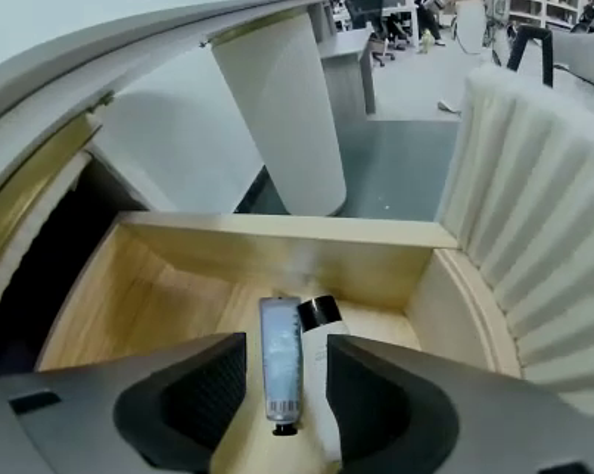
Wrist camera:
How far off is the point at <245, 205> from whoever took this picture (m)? Approximately 1.060m
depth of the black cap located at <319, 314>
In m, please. Approximately 0.169m
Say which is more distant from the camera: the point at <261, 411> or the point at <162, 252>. The point at <162, 252>
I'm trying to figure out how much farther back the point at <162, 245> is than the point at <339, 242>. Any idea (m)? Approximately 0.084m
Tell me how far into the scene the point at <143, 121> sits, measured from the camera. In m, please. Approximately 0.547m
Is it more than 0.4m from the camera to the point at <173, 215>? No
